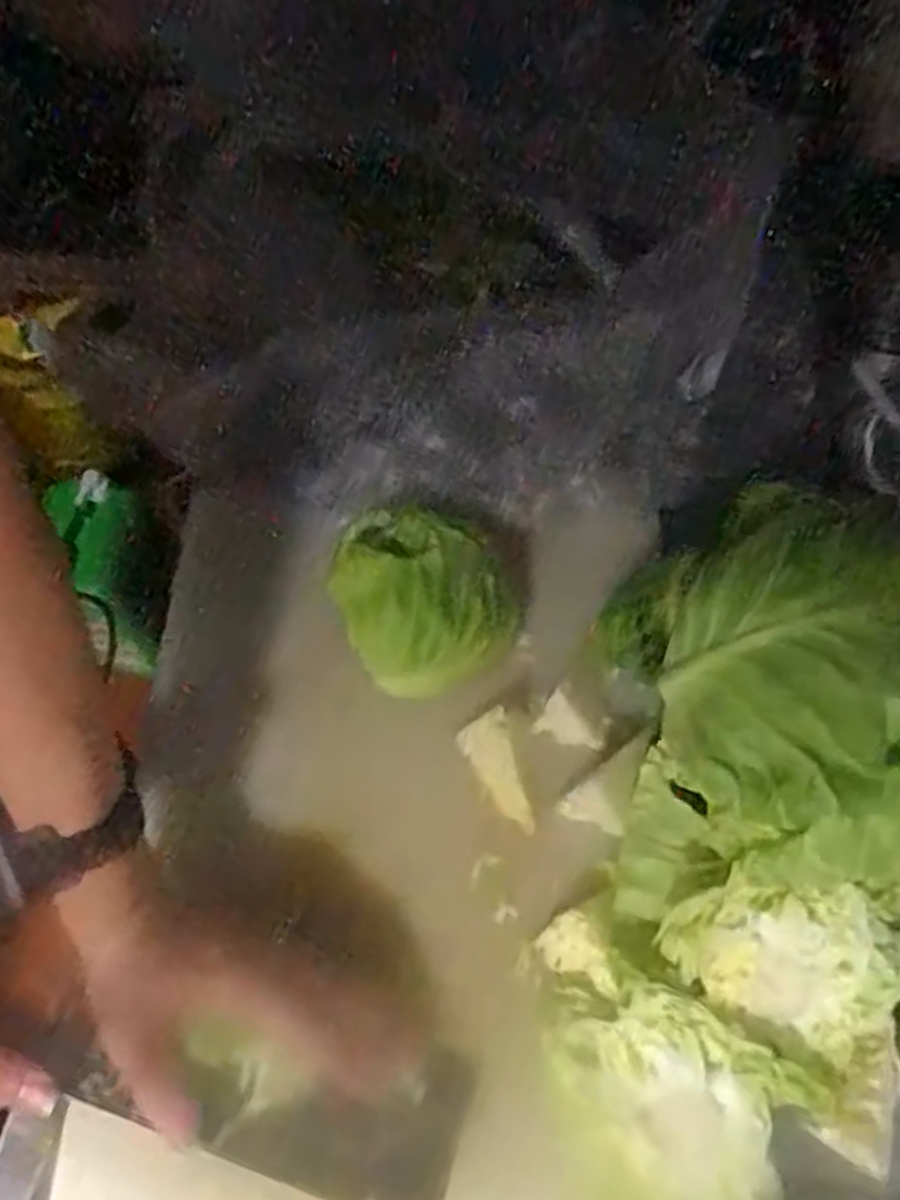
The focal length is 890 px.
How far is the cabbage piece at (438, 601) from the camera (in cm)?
56.8
